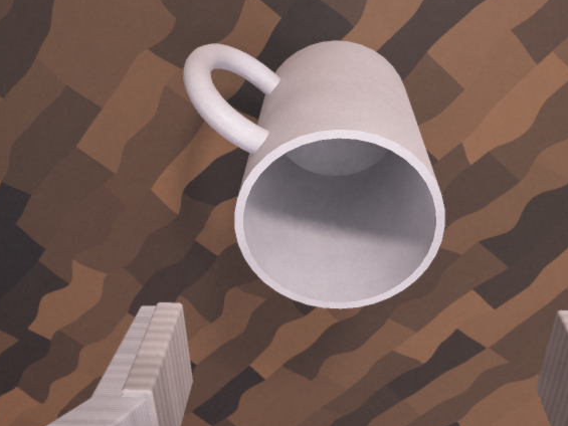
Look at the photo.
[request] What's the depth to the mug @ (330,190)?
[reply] around 29.6 cm
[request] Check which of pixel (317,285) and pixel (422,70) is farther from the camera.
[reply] pixel (422,70)
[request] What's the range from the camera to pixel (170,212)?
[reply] around 33.3 cm
